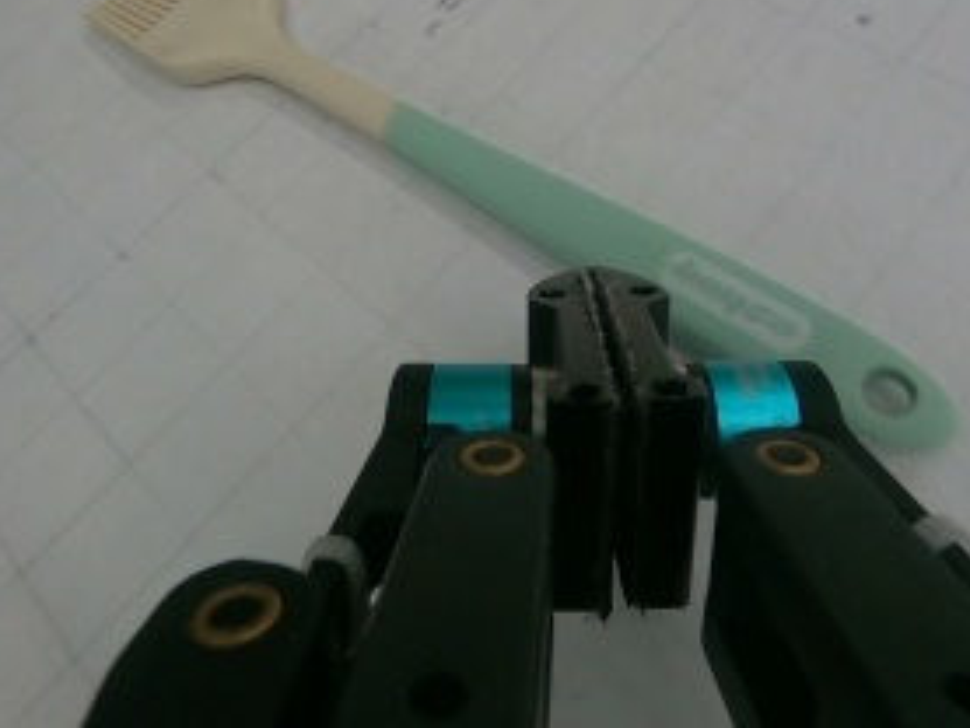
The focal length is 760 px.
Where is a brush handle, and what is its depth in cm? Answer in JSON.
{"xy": [740, 316], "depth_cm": 11.7}
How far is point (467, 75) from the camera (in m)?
0.157
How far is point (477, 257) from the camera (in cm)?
13.6
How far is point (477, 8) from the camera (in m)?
0.165
